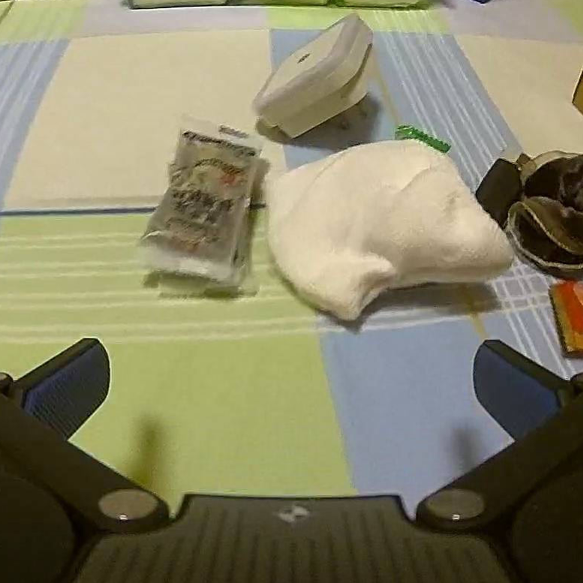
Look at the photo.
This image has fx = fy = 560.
To push the white plug adapter toward the silvery foil sachet at (207, 205), which side of the white plug adapter does my hand go on, left or right, from the camera's view?
A) left B) right
Answer:
B)
Someone faces the lens and wants the white plug adapter. Starting from the silvery foil sachet at (207, 205), which way should they reach, their right or left?
A) left B) right
Answer:
A)
Which side of the photo, top or bottom, should a crop start from so that the silvery foil sachet at (207, 205) disappears before the white plug adapter?
A) top B) bottom
Answer:
B)
